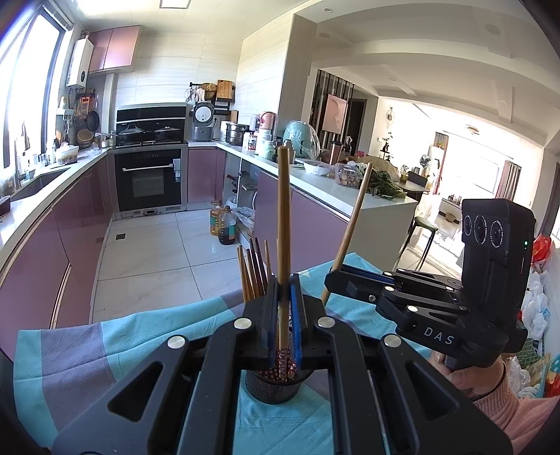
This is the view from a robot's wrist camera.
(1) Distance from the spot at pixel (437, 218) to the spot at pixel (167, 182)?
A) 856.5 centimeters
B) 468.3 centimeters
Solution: B
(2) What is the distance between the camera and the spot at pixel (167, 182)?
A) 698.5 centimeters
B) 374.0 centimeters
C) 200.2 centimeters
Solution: C
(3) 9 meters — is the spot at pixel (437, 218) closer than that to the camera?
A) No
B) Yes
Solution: B
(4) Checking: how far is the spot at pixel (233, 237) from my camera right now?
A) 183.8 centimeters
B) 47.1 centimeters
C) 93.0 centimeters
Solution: A
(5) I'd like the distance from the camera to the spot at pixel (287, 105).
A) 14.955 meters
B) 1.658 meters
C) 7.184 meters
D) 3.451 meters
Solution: B
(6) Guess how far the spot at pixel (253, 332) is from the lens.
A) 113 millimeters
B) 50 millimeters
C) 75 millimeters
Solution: C
